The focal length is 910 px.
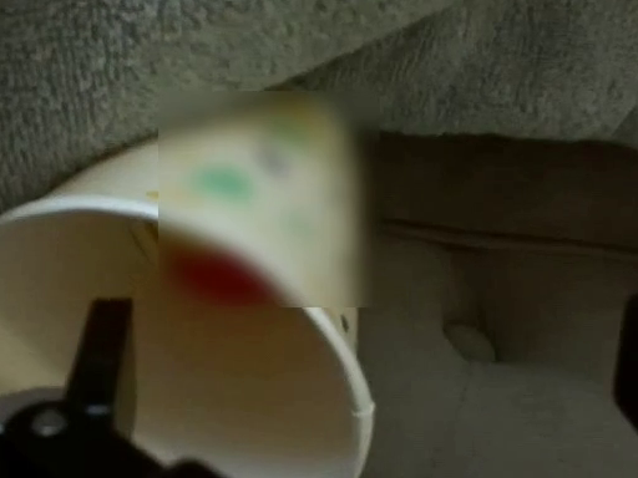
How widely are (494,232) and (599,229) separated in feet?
0.134

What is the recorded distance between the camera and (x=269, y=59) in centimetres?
19.3

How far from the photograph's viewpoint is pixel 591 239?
0.351 metres

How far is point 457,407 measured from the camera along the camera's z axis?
0.877 feet

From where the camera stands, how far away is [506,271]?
33.5 cm

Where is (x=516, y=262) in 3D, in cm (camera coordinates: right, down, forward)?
(7.0, 0.8, 34.0)

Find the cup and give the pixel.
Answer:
(229, 386)

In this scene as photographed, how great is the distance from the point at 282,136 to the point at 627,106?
106mm

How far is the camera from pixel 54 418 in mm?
113

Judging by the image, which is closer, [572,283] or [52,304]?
[52,304]

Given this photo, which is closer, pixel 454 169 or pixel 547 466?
pixel 547 466

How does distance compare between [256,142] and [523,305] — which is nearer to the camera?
[256,142]

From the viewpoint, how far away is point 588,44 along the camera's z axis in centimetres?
24.1

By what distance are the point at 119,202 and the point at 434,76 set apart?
11.4cm

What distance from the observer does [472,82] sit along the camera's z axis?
0.242 m

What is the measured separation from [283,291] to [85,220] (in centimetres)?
4.3

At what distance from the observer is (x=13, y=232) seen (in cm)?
16.3

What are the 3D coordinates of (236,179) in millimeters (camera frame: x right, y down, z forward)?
(-16, -11, 169)
